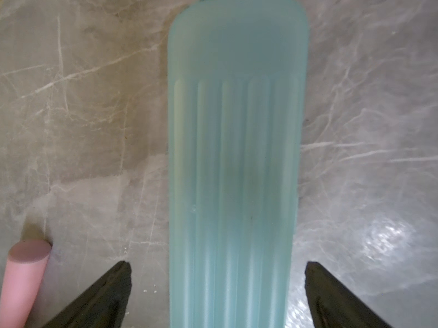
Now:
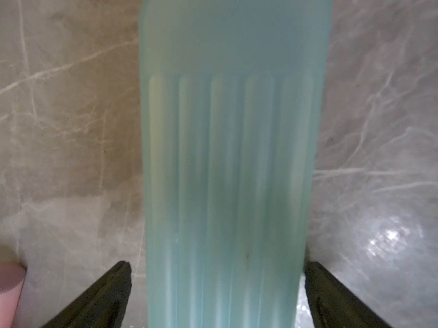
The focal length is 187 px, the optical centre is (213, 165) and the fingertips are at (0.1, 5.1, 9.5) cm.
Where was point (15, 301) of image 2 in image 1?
[41, 273]
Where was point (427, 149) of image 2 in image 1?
[379, 125]
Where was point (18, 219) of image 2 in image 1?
[47, 199]
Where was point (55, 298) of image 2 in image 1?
[76, 270]
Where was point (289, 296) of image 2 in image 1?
[284, 255]
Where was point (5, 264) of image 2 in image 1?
[33, 241]
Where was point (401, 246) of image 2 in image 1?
[365, 203]
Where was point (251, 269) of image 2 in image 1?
[255, 231]
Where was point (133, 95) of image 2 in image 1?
[150, 90]
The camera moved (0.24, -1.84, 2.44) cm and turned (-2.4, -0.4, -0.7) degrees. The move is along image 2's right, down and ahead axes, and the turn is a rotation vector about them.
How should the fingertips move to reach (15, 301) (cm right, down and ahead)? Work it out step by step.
In image 1: (41, 273)
Lens distortion: small
Corrected for the turn = (41, 273) rotated by (2.4, 0.4, 0.7) degrees = (46, 260)
Disparity in y = 260 - 301 = -41 px
Pixels from centre = 260 - 165 = 95 px
Depth = (focal length * move down - pixels from centre * move ahead) / disparity = (187 * (-1.84) - 95 * 2.44) / (-41) = (-344.08 - 231.8) / (-41) = -575.88 / (-41) = 14.0 cm
Right of the camera: about -15.0 cm
Down from the camera: about 9.5 cm
Offset = (right, down, depth) - fingertips = (-15.0, 9.5, 14.0) - (0.1, 5.1, 9.5) = (-15.1, 4.4, 4.5) cm
Would the fingertips close on that exact spot? no
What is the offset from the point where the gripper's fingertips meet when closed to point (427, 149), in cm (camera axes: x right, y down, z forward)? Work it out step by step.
In image 1: (379, 125)
Lens distortion: small
Corrected for the turn = (379, 125) rotated by (2.4, 0.4, 0.7) degrees = (384, 119)
Disparity in x = 384 - 427 = -43 px
Pixels from centre = 384 - 213 = 171 px
Depth = (focal length * move right - pixels from centre * move ahead) / disparity = (187 * 0.24 - 171 * 2.44) / (-43) = (44.88 - 417.24) / (-43) = -372.36 / (-43) = 8.7 cm
Right of the camera = (x - centre x) * depth / focal length = (427 - 213) * 8.7 / 187 = 10.0 cm
Down from the camera = (y - centre y) * depth / focal length = (149 - 165) * 8.7 / 187 = -0.7 cm
Offset = (right, down, depth) - fingertips = (10.0, -0.7, 8.7) - (0.1, 5.1, 9.5) = (9.9, -5.8, -0.8) cm
Would the fingertips close on that exact spot? no
